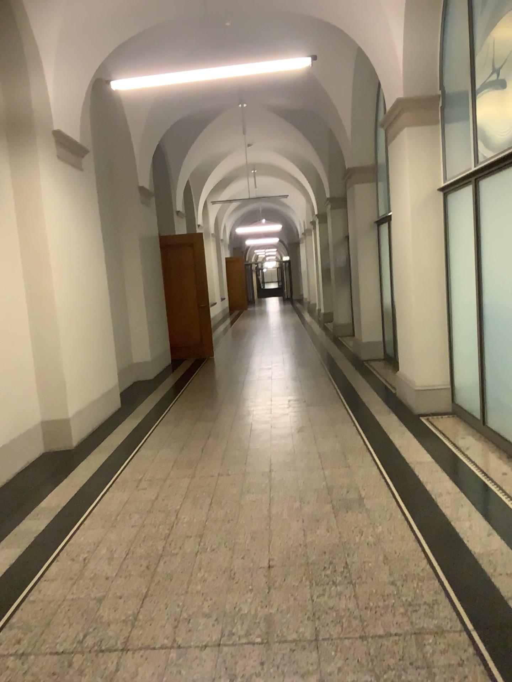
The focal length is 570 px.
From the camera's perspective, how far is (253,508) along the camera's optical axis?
3.70 metres

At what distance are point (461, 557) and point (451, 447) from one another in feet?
5.91

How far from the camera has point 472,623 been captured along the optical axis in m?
2.37

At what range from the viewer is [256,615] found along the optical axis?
2531 mm

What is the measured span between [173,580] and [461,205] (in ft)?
12.4

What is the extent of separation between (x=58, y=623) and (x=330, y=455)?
257cm

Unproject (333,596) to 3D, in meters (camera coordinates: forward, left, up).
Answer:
(2.62, -0.35, -1.19)

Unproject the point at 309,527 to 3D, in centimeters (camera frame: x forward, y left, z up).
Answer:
(336, -31, -111)

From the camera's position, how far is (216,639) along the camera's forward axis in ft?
7.84

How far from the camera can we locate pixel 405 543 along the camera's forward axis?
306 centimetres

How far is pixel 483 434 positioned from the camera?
16.0 feet

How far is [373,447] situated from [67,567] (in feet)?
8.61

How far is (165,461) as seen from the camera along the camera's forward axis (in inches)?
187

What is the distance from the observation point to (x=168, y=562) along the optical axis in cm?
307

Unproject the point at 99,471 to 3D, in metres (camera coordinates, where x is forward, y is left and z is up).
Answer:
(4.64, 1.29, -1.08)

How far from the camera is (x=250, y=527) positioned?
135 inches
